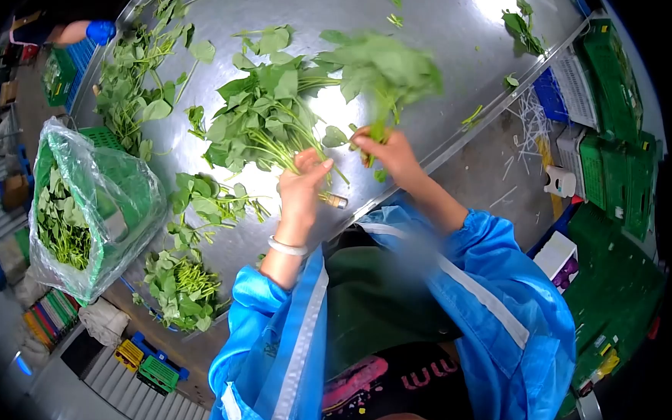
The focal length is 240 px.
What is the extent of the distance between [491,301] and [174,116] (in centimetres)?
78.4

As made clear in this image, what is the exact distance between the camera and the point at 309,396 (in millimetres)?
166

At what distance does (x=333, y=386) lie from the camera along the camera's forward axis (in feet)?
0.61

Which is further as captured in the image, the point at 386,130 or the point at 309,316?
the point at 386,130

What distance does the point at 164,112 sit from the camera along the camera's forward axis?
0.49 m

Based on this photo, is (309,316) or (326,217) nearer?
(309,316)

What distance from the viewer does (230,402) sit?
0.497 feet

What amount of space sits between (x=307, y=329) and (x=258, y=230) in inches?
16.92

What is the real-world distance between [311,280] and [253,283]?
114 mm

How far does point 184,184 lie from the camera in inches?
22.66

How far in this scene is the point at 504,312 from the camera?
0.16 m

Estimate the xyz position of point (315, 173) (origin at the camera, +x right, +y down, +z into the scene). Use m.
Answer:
(-0.034, -0.062, 0.391)

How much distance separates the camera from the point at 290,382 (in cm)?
18.0

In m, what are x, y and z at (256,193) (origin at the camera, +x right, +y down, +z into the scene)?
(-0.205, -0.044, 0.588)

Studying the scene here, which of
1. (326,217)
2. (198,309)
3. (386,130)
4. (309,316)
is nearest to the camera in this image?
(309,316)

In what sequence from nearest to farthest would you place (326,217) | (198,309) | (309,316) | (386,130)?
(309,316), (386,130), (326,217), (198,309)

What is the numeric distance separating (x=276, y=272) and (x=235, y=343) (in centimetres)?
13.8

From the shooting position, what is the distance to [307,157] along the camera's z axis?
41.0 centimetres

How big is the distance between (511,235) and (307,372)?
36.0 cm

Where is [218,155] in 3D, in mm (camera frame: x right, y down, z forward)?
(-296, -140, 534)

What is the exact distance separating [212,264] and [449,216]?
694mm

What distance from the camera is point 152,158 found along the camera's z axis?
0.56 metres

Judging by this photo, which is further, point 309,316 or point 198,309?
point 198,309
